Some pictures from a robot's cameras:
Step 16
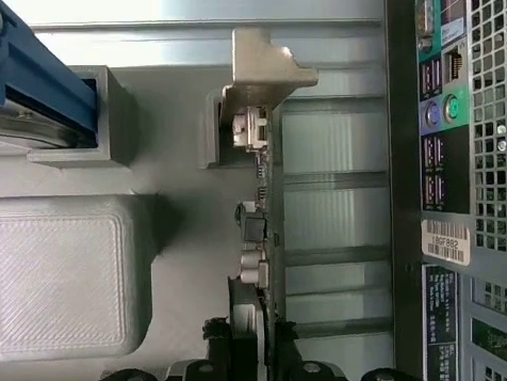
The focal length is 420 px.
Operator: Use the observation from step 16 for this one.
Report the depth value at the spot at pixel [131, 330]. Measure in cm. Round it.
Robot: 7 centimetres.
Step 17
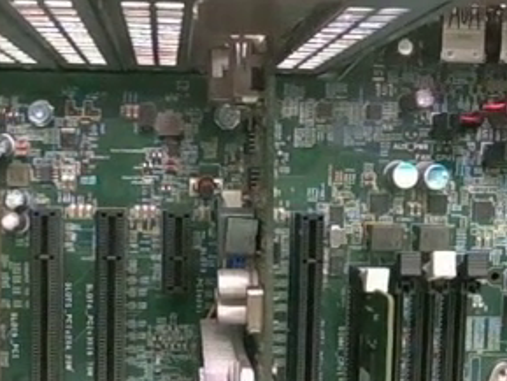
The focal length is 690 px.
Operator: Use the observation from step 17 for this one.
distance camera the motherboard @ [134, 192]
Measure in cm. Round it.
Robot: 22 centimetres.
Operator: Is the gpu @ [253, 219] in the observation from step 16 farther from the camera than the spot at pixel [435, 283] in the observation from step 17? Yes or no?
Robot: No.
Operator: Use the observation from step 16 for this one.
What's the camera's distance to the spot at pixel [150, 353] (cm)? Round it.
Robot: 21 centimetres.
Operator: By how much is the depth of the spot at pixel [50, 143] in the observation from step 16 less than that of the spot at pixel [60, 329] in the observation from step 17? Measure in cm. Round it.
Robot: 6 centimetres.
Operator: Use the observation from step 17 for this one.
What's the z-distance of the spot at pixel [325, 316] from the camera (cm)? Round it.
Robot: 23 centimetres.
